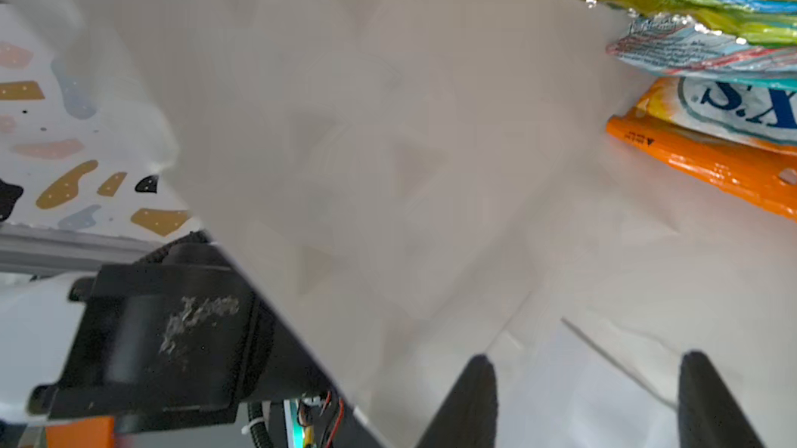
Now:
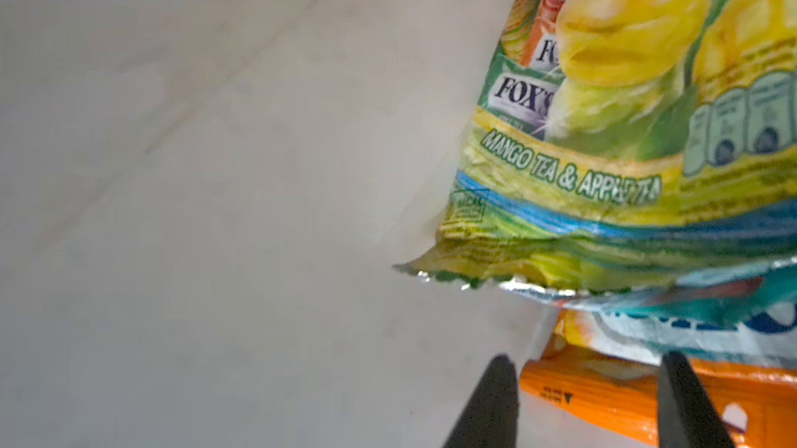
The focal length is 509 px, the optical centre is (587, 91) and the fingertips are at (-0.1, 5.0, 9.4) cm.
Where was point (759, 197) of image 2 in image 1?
out of view
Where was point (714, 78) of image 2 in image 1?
out of view
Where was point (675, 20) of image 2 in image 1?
out of view
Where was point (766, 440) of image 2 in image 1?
out of view
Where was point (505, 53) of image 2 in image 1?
out of view
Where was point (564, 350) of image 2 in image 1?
[645, 118]
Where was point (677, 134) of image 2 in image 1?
out of view
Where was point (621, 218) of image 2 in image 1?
out of view
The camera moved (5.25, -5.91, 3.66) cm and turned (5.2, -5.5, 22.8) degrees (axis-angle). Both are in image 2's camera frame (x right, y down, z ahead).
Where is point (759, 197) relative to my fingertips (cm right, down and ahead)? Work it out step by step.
Same point in image 1: out of view, so can't triangulate
Depth by eye ≈ 7.6 cm
Right of the camera = (x - centre x) * depth / focal length = (759 - 587) * 7.6 / 509 = 2.6 cm
Down from the camera = (y - centre y) * depth / focal length = (197 - 91) * 7.6 / 509 = 1.6 cm
From the fingertips = (right, down, depth) - fingertips = (2.6, 1.6, 7.6) - (-0.1, 5.0, 9.4) = (2.7, -3.4, -1.8) cm
Is that point where the fingertips would close? no
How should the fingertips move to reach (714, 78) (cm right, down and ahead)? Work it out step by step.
Same point in image 1: out of view, so can't triangulate
Depth by eye ≈ 9.3 cm
Right of the camera = (x - centre x) * depth / focal length = (714 - 587) * 9.3 / 509 = 2.3 cm
Down from the camera = (y - centre y) * depth / focal length = (78 - 91) * 9.3 / 509 = -0.2 cm
From the fingertips = (right, down, depth) - fingertips = (2.3, -0.2, 9.3) - (-0.1, 5.0, 9.4) = (2.4, -5.2, -0.1) cm
Is that point where the fingertips would close? no
